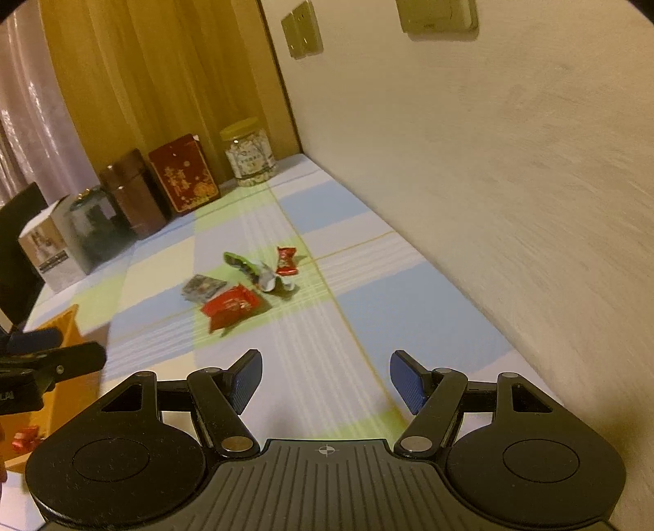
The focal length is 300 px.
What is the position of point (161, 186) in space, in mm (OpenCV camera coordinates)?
(-378, -225, 614)

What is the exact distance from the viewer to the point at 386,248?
379 mm

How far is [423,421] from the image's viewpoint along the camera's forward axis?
0.216ft

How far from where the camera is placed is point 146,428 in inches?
2.21

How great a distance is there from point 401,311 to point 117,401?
273mm

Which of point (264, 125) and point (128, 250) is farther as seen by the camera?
point (264, 125)

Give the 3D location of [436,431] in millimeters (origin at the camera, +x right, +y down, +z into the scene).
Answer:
(26, 34, 61)

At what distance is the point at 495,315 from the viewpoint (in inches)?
10.12

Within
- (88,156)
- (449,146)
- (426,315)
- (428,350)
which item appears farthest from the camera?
(88,156)

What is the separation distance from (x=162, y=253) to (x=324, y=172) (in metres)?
0.36

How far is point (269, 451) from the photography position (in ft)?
0.18

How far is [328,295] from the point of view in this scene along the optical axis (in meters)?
0.34

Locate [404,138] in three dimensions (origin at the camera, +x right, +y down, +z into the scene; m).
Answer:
(0.083, -0.151, 0.285)

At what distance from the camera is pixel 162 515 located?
0.03m

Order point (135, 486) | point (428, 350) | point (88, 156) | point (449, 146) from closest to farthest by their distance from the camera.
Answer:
point (135, 486) < point (449, 146) < point (428, 350) < point (88, 156)

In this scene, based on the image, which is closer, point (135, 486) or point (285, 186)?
point (135, 486)

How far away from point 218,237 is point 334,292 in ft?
0.89

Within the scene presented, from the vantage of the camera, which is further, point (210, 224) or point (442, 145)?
point (210, 224)

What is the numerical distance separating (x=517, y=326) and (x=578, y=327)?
0.241ft

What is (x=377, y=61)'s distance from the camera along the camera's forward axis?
0.822ft

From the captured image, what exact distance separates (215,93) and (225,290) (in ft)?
1.64

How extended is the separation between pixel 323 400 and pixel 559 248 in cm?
22.1

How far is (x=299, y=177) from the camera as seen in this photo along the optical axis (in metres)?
0.61
